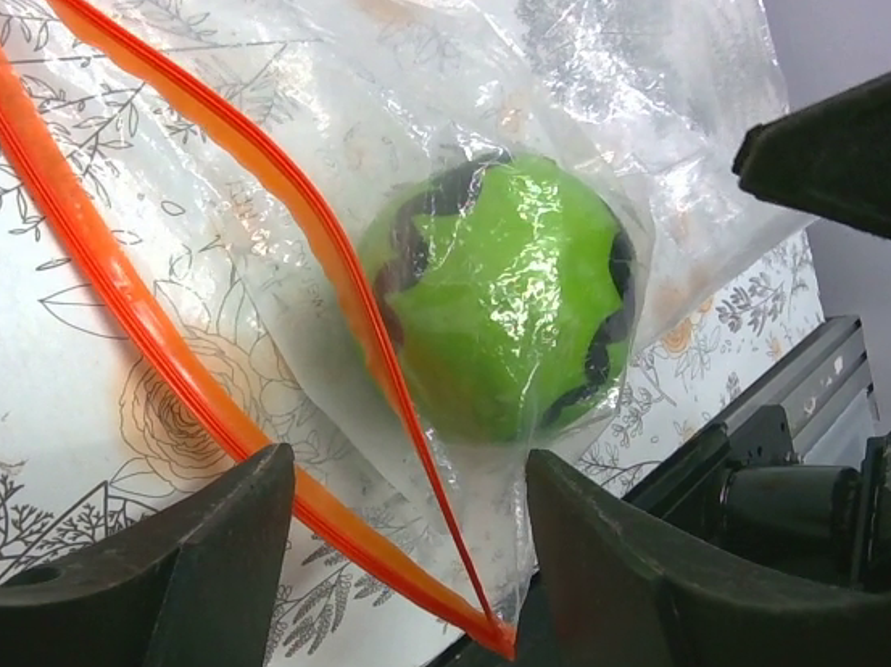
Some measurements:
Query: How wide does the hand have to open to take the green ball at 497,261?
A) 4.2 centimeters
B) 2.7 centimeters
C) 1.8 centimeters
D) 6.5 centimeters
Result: D
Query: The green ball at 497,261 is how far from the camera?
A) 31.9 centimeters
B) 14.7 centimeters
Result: B
